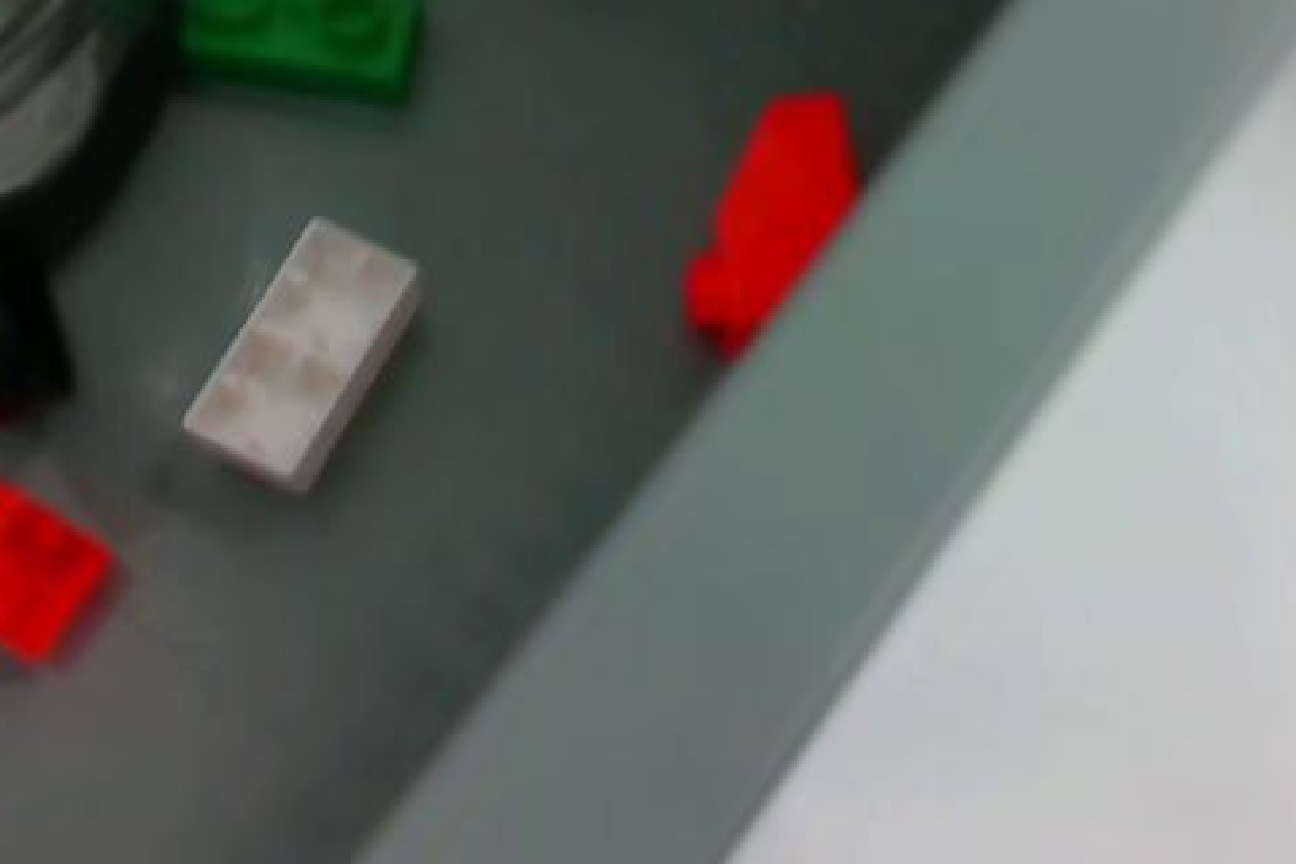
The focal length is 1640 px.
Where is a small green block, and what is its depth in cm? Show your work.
Position in the image: (309, 31)
Endpoints: (190, 8), (416, 46)
Apparent size = sqrt((416 - 190)^2 + (46 - 8)^2) = 229 px
True size: about 3.1 cm
Depth = focal length * true size / apparent size = 1640 * 3.1 / 229 = 22.2 cm
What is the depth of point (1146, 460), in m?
0.226
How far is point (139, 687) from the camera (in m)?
0.208
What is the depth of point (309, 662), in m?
0.209
